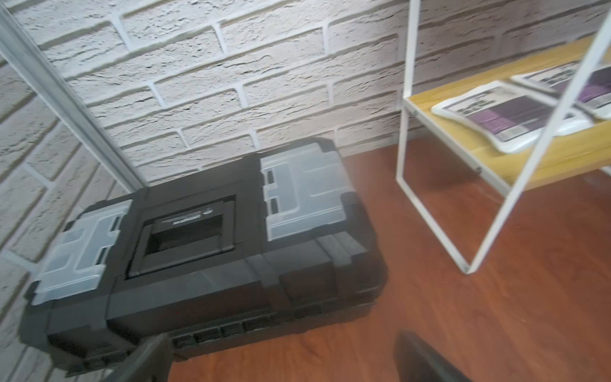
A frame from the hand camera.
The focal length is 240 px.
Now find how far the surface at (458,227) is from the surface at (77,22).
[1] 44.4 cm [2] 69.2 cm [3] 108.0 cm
2
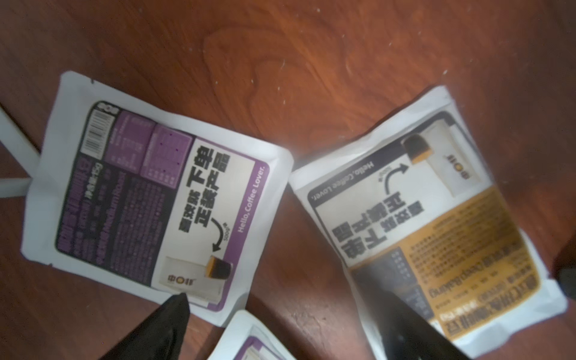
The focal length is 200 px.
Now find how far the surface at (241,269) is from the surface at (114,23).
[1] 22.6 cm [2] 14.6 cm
2
